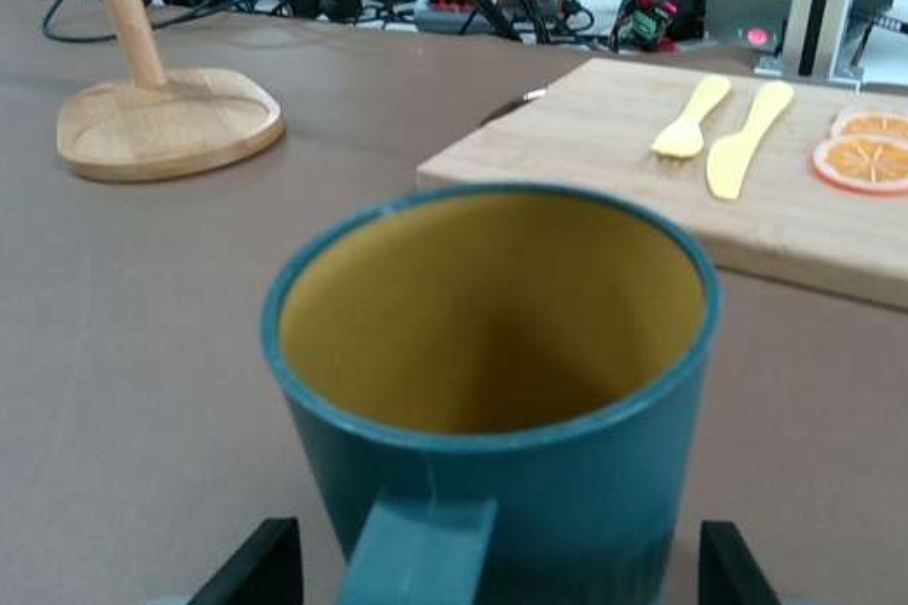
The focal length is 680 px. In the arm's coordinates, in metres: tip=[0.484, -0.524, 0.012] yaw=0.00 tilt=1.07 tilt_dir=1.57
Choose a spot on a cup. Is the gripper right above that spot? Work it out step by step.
Cup: at (488, 349)
Spot straight below the gripper: (503, 601)
Offset right in the image ≈ -0.002 m
Offset up in the image ≈ 0.032 m
Image right, in the arm's axes = (cos(yaw), sin(yaw)) = (cos(0.00), sin(0.00)) = (1.000, 0.000)
Image up, in the arm's axes = (-sin(yaw), cos(yaw)) = (0.000, 1.000)
Move = offset right * image right + offset up * image up = -0.002 * (1.000, 0.000) + 0.032 * (0.000, 1.000) = (-0.002, 0.032) m
Goal = tip + move = (0.484, -0.524) + (-0.002, 0.032) = (0.482, -0.492) m
Distance to move = sqrt((-0.002)^2 + 0.032^2) = 0.032 m
Lined up (within 0.02 m)? 0.032 >= 0.02, so no
